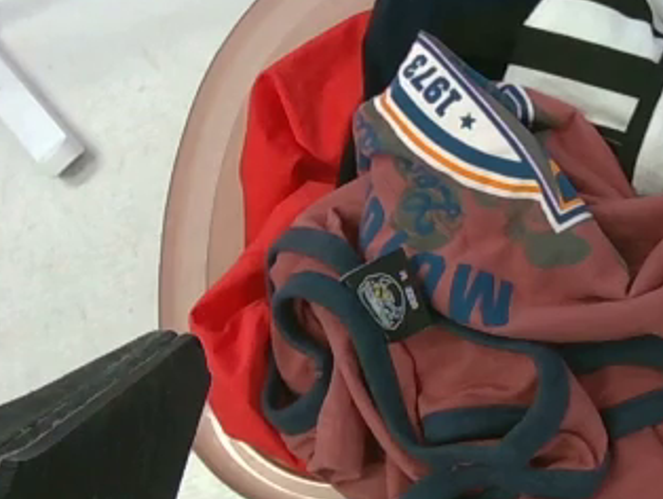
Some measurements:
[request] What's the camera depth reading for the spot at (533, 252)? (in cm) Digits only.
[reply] 35.2
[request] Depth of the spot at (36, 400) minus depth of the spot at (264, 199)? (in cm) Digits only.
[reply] -38.3
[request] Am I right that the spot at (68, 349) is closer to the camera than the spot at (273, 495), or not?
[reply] no
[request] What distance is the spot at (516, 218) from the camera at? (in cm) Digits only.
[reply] 35.5
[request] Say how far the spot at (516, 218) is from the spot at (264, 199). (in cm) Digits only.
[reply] 17.9
